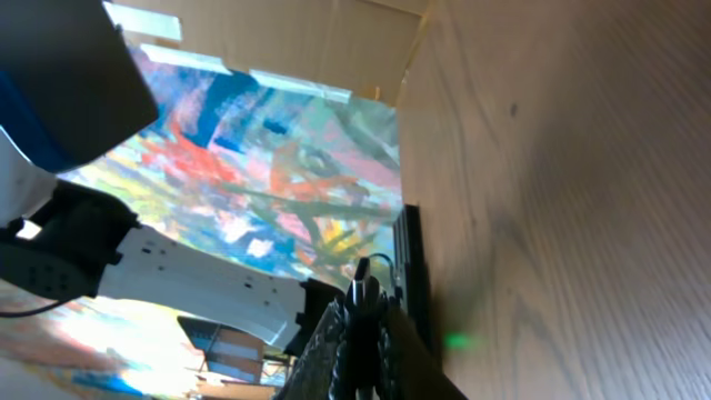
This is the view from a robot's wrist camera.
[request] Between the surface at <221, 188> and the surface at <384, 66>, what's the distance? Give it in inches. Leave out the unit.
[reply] 25.9
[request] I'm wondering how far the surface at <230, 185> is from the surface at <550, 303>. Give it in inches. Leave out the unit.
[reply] 40.3
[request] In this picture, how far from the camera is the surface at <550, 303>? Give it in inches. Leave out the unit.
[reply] 10.1
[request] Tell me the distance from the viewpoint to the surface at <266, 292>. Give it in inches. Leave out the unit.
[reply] 15.8
